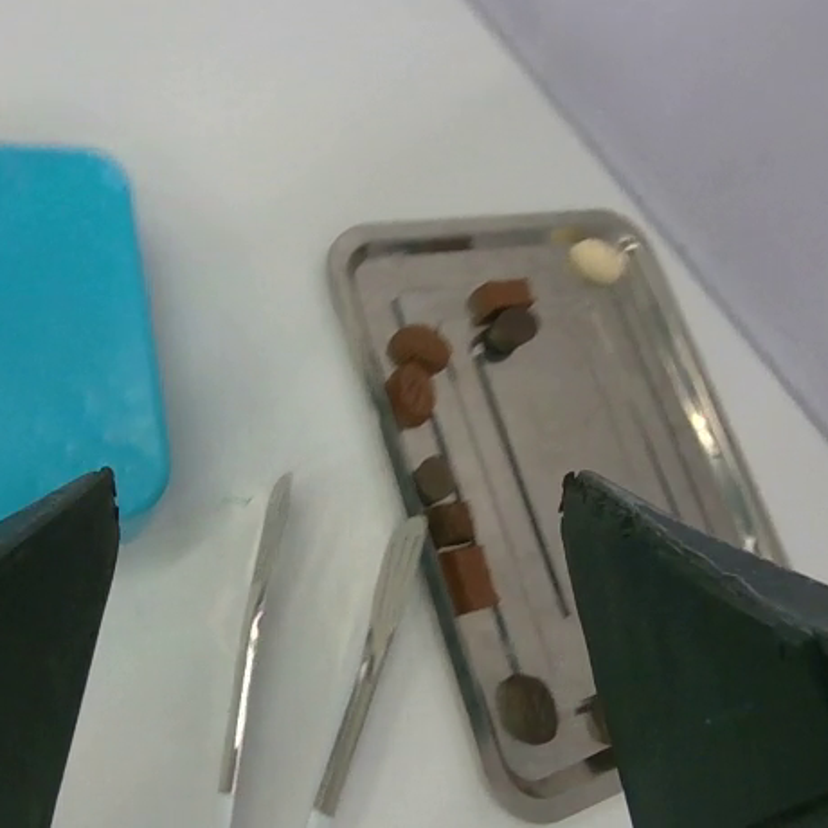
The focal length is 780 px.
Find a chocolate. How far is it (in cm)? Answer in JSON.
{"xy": [409, 386], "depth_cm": 44.8}
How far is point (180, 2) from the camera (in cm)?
51.2
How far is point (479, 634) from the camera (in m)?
0.42
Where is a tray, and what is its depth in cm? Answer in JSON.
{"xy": [594, 400], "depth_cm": 51.0}
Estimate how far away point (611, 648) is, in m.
0.12
